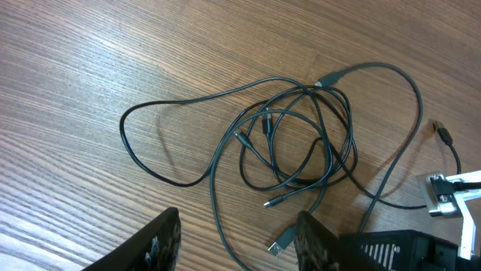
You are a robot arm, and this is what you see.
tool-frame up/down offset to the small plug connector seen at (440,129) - Down: 59 mm.
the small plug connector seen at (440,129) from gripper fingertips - 345 mm.
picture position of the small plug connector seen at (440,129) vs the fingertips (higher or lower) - Higher.
